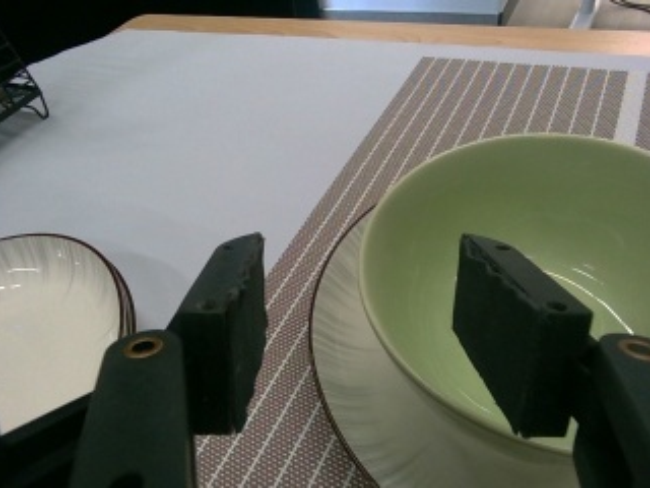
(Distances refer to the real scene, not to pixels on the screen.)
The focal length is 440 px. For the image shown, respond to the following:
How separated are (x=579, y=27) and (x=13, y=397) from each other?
182.6 cm

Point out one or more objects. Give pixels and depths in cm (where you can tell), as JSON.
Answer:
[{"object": "white saucer", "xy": [370, 405], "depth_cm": 17.3}, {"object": "green bowl", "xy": [561, 275]}]

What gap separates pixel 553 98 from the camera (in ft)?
1.00

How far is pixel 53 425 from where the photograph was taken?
0.205ft

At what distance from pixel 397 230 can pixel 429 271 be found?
2.9 centimetres

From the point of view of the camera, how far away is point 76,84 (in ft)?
1.56

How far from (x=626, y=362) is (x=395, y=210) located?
11.2 cm

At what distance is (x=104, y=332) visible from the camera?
0.22 metres

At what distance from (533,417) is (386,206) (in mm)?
104

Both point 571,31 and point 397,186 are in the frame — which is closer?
point 397,186

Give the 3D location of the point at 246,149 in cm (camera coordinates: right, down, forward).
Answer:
(-6.0, -7.2, 33.6)

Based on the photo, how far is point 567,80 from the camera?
0.32m

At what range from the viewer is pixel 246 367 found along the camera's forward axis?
0.08 meters

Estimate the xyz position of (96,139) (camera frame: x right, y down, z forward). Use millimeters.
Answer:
(-204, -94, 390)

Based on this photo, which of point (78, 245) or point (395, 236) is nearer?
point (395, 236)

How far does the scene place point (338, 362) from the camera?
0.595 ft

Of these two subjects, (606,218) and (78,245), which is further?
(78,245)

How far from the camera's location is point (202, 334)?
7.4 centimetres
